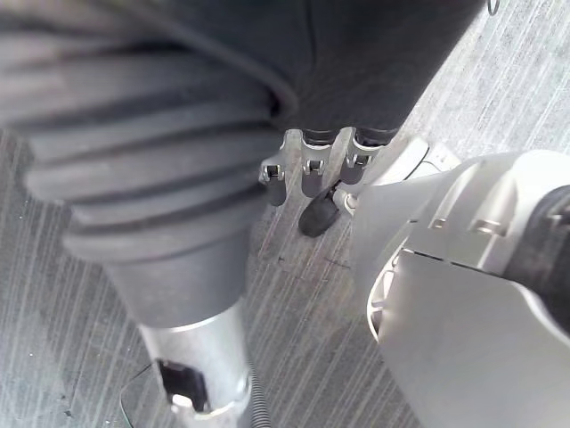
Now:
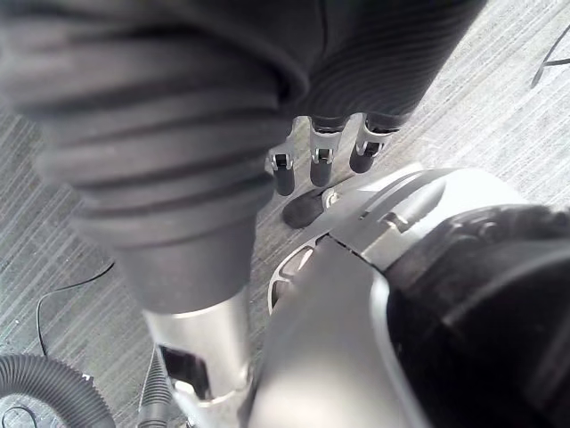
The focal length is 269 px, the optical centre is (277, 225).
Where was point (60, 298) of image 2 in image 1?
[134, 384]
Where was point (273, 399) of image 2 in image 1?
out of view
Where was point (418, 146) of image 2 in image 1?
hidden
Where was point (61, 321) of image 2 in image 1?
[143, 405]
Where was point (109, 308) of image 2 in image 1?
hidden
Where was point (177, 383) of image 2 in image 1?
on the gripper
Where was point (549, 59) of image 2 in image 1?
out of view
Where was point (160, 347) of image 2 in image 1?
on the gripper
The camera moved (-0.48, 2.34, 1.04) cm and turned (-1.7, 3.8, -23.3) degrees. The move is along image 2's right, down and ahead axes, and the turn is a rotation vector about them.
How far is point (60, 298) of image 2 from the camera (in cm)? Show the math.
Match in image 1: (134, 384)
Lens distortion: small
Without the rotation = (134, 384) rotated by (1.7, -3.8, 23.3) degrees = (61, 306)
Parallax in y = 306 − 298 = 8 px, too small to triangulate
Depth by eye ≈ 69.0 cm
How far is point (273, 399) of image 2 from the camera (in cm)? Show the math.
Match in image 1: out of view, so can't triangulate
Depth by eye ≈ 6.0 cm
